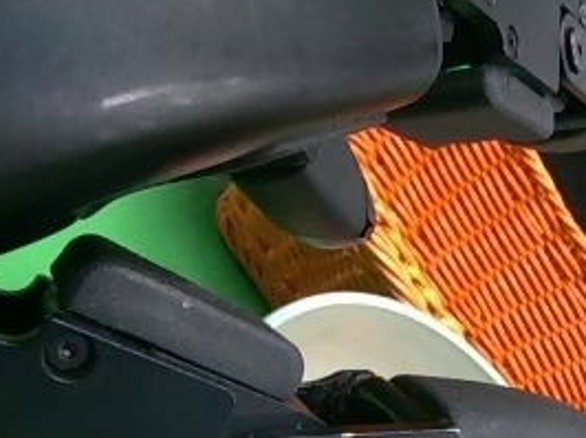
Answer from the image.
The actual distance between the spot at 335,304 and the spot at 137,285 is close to 17 centimeters.
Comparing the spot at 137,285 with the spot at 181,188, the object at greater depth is the spot at 181,188.
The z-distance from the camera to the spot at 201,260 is 36 centimeters.
